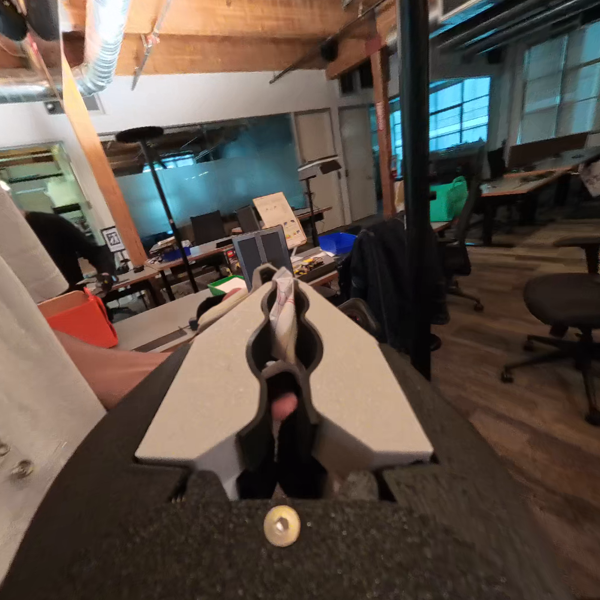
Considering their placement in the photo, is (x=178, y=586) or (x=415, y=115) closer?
(x=178, y=586)

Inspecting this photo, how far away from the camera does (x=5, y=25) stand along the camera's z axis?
8.297 ft

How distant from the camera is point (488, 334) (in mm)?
2212

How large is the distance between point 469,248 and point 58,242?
170.01 inches

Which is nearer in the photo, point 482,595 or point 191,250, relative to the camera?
point 482,595

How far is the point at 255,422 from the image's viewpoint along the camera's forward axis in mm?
69

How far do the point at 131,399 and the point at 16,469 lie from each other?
212 mm

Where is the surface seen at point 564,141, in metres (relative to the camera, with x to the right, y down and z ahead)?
(3.963, -2.351, 4.881)

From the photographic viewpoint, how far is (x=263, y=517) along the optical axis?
1.90 inches

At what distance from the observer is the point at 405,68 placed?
0.577m

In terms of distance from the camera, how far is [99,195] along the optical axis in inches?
173.52

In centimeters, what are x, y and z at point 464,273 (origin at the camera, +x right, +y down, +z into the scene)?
(128.8, -19.6, 244.7)

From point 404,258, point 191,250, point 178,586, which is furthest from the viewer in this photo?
point 191,250

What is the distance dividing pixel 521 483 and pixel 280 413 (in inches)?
59.98

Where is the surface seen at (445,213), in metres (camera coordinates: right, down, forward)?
(1.235, -0.723, 2.692)

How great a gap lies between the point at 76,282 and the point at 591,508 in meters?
3.067

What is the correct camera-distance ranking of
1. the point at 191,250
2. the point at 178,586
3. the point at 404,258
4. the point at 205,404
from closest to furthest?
the point at 178,586
the point at 205,404
the point at 404,258
the point at 191,250

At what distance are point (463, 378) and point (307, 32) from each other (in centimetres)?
508.5

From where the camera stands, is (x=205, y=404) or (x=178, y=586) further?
(x=205, y=404)

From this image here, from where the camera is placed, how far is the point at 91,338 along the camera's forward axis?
1478 mm

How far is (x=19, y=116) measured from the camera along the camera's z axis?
376.3 centimetres

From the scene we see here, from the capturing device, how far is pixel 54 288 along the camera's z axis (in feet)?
1.173

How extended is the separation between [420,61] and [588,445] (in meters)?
1.649
